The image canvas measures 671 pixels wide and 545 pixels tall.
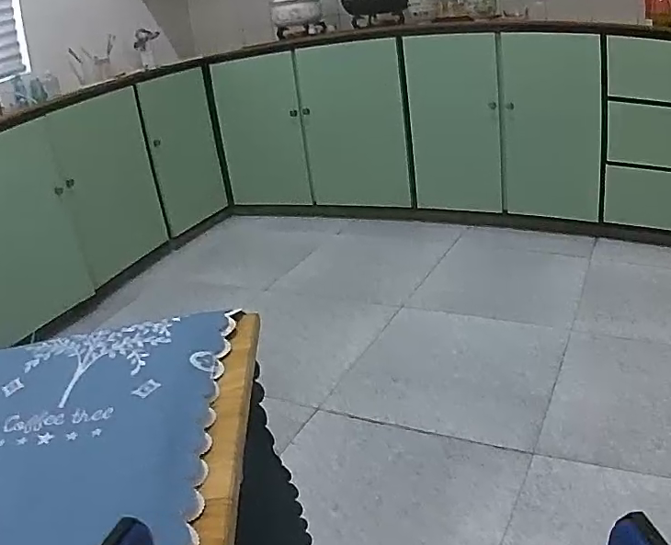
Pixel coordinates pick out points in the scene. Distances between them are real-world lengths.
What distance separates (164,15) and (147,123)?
1.067m

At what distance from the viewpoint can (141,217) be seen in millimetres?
2200

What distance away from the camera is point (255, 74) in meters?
2.333

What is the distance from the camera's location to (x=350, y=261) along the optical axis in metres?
1.995

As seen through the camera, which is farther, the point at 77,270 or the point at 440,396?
the point at 77,270

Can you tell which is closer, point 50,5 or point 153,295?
point 153,295

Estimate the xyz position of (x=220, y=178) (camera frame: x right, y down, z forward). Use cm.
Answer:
(-54.7, -45.2, 262.7)

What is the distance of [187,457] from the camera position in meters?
0.412

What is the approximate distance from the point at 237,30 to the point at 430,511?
8.981 feet

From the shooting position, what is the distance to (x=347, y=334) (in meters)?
1.539

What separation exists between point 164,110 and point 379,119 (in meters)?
0.903

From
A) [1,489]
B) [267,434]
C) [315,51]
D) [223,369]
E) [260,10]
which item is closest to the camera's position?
[1,489]

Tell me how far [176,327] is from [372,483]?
0.591 metres

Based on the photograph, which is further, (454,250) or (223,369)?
(454,250)

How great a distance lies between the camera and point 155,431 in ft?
1.456

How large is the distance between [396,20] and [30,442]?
2208 mm

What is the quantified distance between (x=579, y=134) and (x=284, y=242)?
3.950ft

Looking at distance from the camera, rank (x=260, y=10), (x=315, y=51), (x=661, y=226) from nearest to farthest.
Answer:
(x=661, y=226), (x=315, y=51), (x=260, y=10)

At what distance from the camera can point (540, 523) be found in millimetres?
859

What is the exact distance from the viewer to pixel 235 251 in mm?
2263

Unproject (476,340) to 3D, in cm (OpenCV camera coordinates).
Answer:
(36.3, 17.2, 141.8)

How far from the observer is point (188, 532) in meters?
0.342

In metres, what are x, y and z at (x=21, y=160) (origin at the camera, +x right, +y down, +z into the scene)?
(-1.061, -0.412, 1.680)
